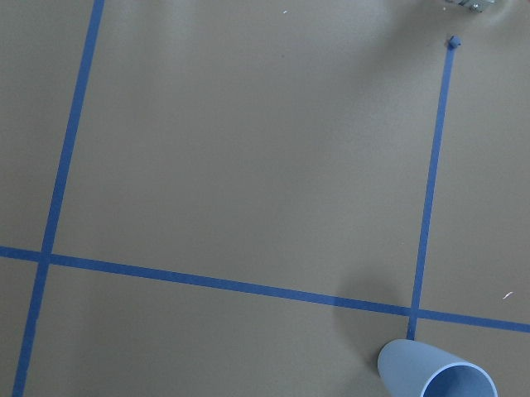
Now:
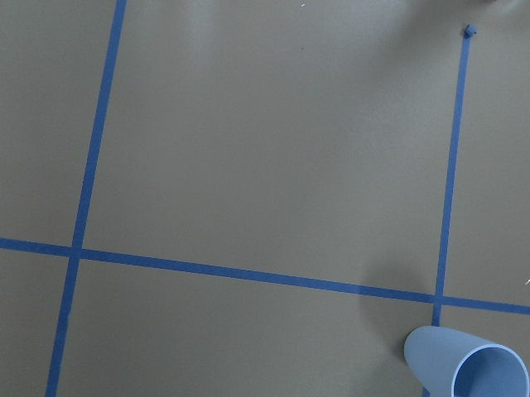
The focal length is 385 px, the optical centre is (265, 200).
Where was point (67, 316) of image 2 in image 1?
[34, 322]
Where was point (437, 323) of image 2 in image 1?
[412, 337]
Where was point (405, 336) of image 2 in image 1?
[379, 349]
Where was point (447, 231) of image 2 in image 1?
[425, 244]
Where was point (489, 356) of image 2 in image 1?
[461, 375]
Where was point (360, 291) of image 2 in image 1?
[335, 303]
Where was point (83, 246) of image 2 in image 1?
[52, 251]
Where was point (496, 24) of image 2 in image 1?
[481, 35]
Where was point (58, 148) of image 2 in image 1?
[29, 151]
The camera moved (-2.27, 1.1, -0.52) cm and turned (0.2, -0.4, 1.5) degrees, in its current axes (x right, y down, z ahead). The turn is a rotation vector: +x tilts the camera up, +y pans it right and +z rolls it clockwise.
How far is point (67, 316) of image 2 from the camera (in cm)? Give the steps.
Match in image 1: (34, 322)
Lens distortion: small
With the camera's turn undone = (34, 322) rotated by (-0.2, 0.4, -1.5) degrees = (41, 329)
Parallax in x = 41 − 67 = -26 px
Pixels from centre = 41 − 265 = -224 px
Depth = (focal length × move right − pixels from centre × move ahead) / parallax = (385 × (-2.27) − (-224) × (-0.52)) / (-26) = (-873.95 − 116.48) / (-26) = -990.43 / (-26) = 38.1 cm
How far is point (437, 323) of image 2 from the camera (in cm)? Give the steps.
Match in image 1: (412, 337)
Lens distortion: small
With the camera's turn undone = (412, 337) rotated by (-0.2, 0.4, -1.5) degrees = (419, 335)
Parallax in x = 419 − 437 = -18 px
Pixels from centre = 419 − 265 = 154 px
Depth = (focal length × move right − pixels from centre × move ahead) / parallax = (385 × (-2.27) − 154 × (-0.52)) / (-18) = (-873.95 − (-80.08)) / (-18) = -793.87 / (-18) = 44.1 cm
